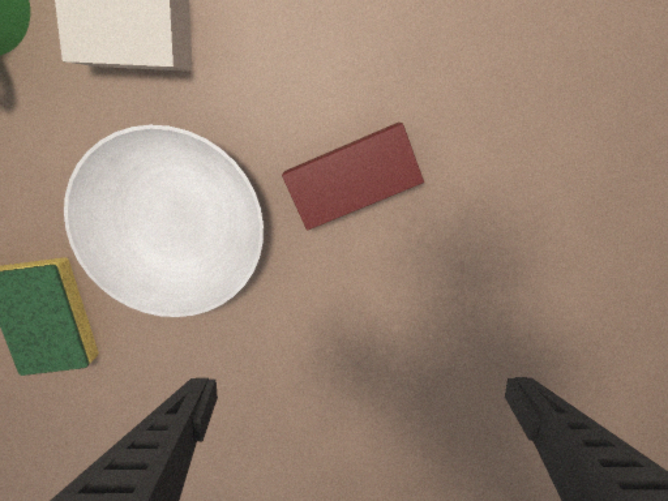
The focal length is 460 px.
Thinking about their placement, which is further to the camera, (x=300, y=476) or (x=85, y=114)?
(x=300, y=476)

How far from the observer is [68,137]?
1.329ft

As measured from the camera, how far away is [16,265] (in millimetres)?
431

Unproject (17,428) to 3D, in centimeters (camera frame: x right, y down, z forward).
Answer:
(-34.1, 19.2, 49.7)

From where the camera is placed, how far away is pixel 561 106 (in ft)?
1.308

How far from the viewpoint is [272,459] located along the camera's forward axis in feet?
1.676

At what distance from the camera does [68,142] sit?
40.6cm

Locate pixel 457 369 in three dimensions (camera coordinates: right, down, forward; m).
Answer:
(0.127, 0.123, 0.477)

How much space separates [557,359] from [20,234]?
0.540 meters

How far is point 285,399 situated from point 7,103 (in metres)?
0.376

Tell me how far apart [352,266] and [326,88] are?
0.537 ft

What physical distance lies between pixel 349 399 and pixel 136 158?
1.032 ft

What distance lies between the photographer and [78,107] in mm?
398

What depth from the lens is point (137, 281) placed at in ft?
1.394

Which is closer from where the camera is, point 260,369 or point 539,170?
point 539,170

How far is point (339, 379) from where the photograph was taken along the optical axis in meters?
0.480

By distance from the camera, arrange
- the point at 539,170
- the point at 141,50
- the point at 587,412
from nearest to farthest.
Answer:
1. the point at 141,50
2. the point at 539,170
3. the point at 587,412
